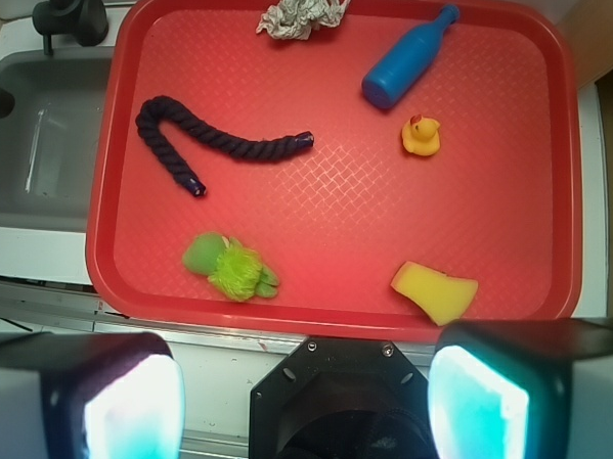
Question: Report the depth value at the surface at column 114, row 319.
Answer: 279mm

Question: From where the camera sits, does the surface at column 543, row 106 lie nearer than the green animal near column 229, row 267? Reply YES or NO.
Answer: NO

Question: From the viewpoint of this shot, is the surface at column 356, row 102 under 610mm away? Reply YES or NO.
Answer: YES

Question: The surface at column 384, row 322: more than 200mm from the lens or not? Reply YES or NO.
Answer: YES

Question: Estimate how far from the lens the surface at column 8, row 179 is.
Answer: 301mm

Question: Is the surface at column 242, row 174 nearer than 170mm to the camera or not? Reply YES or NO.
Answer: NO

